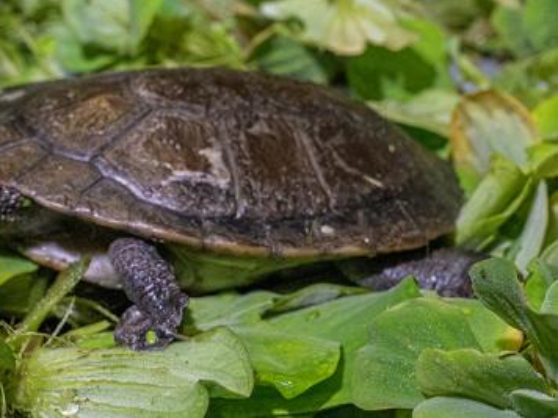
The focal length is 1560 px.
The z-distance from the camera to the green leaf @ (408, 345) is 0.546 m.
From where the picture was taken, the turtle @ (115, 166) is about 0.603 m away.
